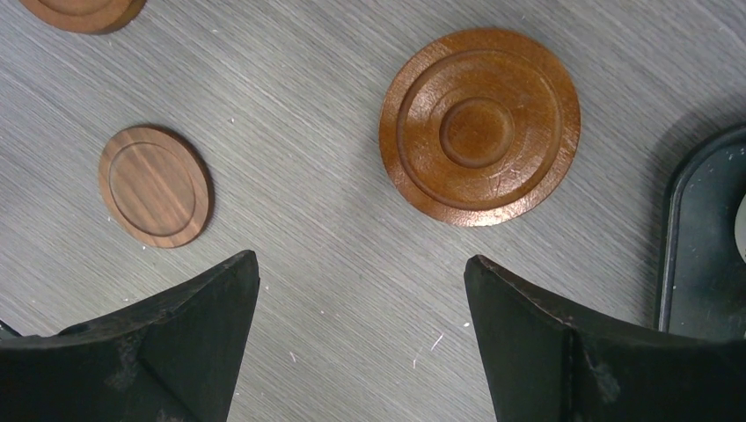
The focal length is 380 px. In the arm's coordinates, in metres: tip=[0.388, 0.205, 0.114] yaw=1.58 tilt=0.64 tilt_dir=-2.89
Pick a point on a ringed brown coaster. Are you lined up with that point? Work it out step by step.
Ringed brown coaster: at (480, 127)
Spot straight below the gripper: (390, 204)
Offset right in the image ≈ 0.052 m
Offset up in the image ≈ 0.050 m
Image right, in the arm's axes = (cos(yaw), sin(yaw)) = (cos(1.58), sin(1.58)) = (-0.009, 1.000)
Image up, in the arm's axes = (-sin(yaw), cos(yaw)) = (-1.000, -0.009)
Move = offset right × image right + offset up × image up = 0.052 × (-0.009, 1.000) + 0.050 × (-1.000, -0.009) = (-0.050, 0.052) m
Goal = tip + move = (0.388, 0.205) + (-0.050, 0.052) = (0.338, 0.257) m
Length of the move = √((-0.050)² + 0.052²) = 0.072 m
Lined up (within 0.02 m)? 0.072 ≥ 0.02, so no
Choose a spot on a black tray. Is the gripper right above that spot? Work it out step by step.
Black tray: at (703, 267)
Spot straight below the gripper: (390, 204)
Offset right in the image ≈ 0.184 m
Offset up in the image ≈ -0.029 m
Image right, in the arm's axes = (cos(yaw), sin(yaw)) = (cos(1.58), sin(1.58)) = (-0.009, 1.000)
Image up, in the arm's axes = (-sin(yaw), cos(yaw)) = (-1.000, -0.009)
Move = offset right × image right + offset up × image up = 0.184 × (-0.009, 1.000) + (-0.029) × (-1.000, -0.009) = (0.027, 0.184) m
Goal = tip + move = (0.388, 0.205) + (0.027, 0.184) = (0.415, 0.389) m
Length of the move = √(0.027² + 0.184²) = 0.186 m
Lined up (within 0.02 m)? 0.186 ≥ 0.02, so no
